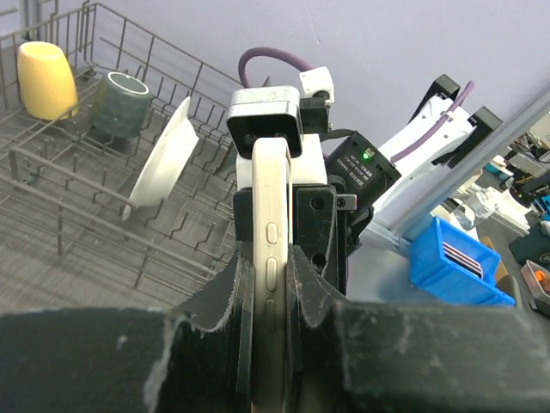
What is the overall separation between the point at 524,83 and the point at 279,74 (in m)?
0.48

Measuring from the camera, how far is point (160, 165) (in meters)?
0.44

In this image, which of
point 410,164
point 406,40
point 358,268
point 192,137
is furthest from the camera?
point 358,268

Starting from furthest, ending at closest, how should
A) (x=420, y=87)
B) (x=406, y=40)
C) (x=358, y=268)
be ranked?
(x=358, y=268), (x=420, y=87), (x=406, y=40)

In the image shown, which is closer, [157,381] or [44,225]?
[157,381]

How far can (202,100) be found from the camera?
783 mm

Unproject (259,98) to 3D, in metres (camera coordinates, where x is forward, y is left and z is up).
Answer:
(0.193, 0.010, 0.063)

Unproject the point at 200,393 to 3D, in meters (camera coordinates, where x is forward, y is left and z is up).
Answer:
(0.048, 0.011, -0.026)

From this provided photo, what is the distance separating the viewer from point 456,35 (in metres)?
0.61

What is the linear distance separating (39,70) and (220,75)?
34.6cm

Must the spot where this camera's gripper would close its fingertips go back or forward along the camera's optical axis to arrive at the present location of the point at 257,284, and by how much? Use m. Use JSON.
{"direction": "back", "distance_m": 0.036}

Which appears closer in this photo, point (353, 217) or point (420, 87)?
point (353, 217)

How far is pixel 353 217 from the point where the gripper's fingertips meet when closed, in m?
0.17

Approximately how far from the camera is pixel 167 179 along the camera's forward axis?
0.46 meters

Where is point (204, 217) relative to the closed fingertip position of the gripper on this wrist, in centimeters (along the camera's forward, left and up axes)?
(49.4, 13.1, 0.1)

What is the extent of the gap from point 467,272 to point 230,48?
0.70 metres

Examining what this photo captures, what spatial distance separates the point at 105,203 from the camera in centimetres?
56.5

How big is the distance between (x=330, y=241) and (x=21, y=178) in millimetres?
549

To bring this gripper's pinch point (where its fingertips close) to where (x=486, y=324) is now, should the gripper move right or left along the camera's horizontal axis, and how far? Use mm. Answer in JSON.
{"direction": "right", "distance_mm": 24}

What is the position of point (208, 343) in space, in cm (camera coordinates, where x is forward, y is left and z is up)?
(4.5, 0.9, -1.8)

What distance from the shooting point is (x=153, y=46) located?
0.74 meters

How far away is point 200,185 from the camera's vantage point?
0.68m

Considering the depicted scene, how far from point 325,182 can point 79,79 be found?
29.00 inches

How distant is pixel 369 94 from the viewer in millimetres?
711

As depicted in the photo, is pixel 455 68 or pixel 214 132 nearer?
pixel 455 68

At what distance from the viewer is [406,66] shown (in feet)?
2.18

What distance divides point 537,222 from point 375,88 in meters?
3.16
